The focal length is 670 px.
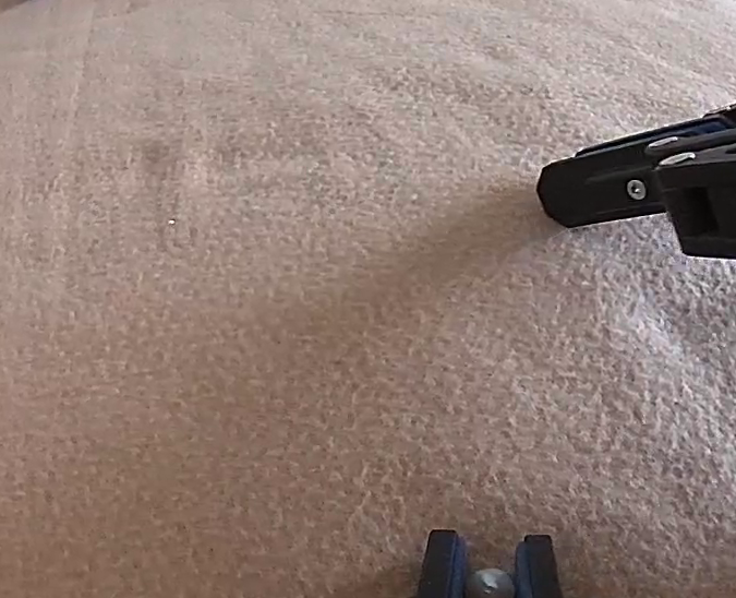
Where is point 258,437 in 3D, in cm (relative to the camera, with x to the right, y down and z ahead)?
(-2.3, 2.8, 13.6)

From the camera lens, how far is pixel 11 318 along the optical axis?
0.161 m

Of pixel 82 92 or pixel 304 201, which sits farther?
pixel 82 92

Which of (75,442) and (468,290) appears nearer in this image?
(75,442)

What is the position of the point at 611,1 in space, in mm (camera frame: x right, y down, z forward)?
(117, -156, 306)

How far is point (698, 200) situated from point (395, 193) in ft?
0.310

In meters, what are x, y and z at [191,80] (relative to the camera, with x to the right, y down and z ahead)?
(-0.068, -0.083, 0.239)

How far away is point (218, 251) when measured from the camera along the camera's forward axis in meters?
0.174

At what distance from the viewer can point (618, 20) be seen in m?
0.287

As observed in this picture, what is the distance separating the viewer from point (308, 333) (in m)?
0.155

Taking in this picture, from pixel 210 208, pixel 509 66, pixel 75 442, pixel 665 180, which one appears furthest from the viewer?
pixel 509 66

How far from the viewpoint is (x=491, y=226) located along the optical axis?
0.589 ft

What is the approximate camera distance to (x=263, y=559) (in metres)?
0.118

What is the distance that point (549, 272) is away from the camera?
168mm

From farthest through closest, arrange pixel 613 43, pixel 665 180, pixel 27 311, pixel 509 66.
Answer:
pixel 613 43
pixel 509 66
pixel 27 311
pixel 665 180

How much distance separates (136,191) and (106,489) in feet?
0.321

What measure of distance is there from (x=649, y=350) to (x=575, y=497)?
46mm

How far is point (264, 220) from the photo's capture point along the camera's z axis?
182 mm

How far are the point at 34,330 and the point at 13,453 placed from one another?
3.6 cm

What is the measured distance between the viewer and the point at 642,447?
13.4cm

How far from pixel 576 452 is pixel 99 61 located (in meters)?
0.242

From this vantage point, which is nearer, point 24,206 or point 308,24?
point 24,206

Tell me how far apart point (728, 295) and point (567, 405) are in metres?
0.065
